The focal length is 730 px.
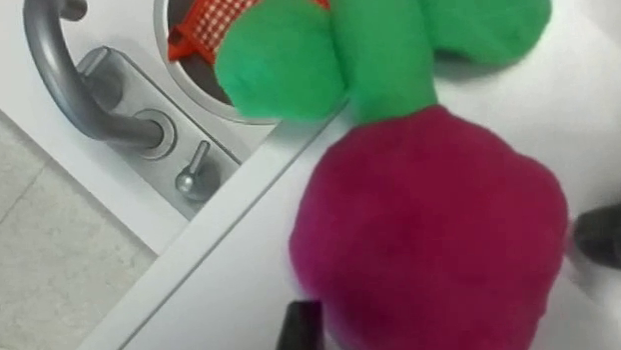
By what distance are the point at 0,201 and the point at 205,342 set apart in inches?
39.05

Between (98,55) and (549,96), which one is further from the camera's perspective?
(98,55)

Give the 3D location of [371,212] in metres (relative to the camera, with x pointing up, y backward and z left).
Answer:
(-0.008, -0.155, -0.013)

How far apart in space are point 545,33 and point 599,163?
0.037 meters

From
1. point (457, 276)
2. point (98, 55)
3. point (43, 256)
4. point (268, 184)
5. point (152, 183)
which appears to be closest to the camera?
point (457, 276)

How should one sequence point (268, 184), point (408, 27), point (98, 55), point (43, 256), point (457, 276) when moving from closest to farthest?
point (457, 276)
point (408, 27)
point (268, 184)
point (98, 55)
point (43, 256)

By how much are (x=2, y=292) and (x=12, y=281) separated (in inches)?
0.86

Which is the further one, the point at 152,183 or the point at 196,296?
the point at 152,183

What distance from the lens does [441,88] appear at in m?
0.189

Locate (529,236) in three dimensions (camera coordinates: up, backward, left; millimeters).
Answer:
(-13, -152, -47)

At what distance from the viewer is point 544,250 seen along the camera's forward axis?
15.4 centimetres

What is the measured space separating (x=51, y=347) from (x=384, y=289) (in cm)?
104.0

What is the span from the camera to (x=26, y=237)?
43.08 inches

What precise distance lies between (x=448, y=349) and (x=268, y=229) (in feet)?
0.208

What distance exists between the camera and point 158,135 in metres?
0.570

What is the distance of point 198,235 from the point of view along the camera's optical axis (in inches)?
7.73

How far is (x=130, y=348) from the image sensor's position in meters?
0.196

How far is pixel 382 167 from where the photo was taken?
0.518 ft

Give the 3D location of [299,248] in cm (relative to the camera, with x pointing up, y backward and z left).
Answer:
(-1.7, -16.8, 0.3)

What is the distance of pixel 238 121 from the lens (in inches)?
23.31

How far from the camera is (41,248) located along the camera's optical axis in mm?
1092

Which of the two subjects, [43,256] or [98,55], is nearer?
[98,55]
